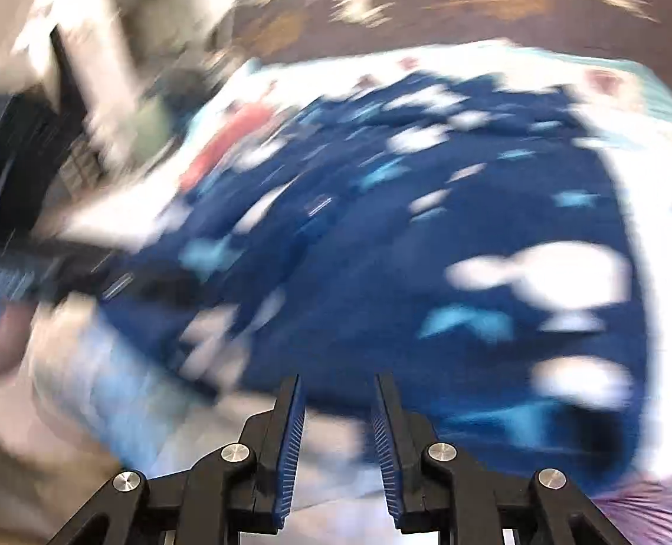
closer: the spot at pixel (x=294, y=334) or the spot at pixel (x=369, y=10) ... The spot at pixel (x=294, y=334).
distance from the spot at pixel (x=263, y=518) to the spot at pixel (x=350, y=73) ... 44.8 inches.
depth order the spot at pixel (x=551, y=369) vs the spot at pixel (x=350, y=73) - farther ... The spot at pixel (x=350, y=73).
